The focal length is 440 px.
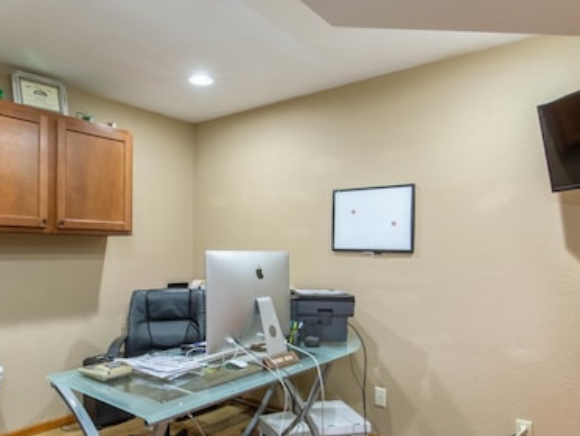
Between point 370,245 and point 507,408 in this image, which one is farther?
point 370,245

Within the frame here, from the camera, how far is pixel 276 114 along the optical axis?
145 inches

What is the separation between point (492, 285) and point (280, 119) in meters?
1.97

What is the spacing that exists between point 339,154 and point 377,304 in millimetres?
1091

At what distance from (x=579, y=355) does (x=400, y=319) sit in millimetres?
937

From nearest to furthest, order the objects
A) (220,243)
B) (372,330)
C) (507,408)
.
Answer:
(507,408), (372,330), (220,243)

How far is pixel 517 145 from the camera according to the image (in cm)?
262

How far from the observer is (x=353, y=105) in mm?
3266

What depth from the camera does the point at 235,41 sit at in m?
2.58

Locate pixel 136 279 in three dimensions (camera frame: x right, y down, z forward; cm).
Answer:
(-133, 53, 366)

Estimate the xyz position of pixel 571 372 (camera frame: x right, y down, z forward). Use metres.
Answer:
(1.43, 0.80, 2.40)

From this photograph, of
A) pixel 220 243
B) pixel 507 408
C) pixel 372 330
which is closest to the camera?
pixel 507 408

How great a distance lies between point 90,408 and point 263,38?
266cm

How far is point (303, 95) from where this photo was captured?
3521mm

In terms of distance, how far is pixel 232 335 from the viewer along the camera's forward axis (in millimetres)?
1877

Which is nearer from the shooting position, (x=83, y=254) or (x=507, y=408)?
(x=507, y=408)

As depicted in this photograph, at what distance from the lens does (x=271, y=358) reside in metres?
1.97

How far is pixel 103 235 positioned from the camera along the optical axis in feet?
10.9

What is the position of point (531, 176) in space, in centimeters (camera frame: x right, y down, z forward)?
(128, -21, 257)

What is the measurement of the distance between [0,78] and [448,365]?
3.39 metres

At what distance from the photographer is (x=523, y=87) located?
8.58 feet

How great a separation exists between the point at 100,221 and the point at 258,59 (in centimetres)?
155
